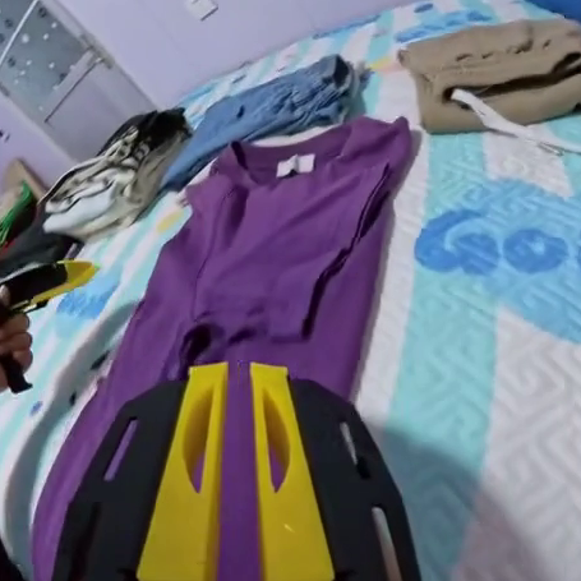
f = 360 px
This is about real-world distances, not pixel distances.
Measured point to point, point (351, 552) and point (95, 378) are 47 cm apart.
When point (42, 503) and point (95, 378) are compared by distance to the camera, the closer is point (42, 503).
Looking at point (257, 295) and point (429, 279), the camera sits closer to point (429, 279).
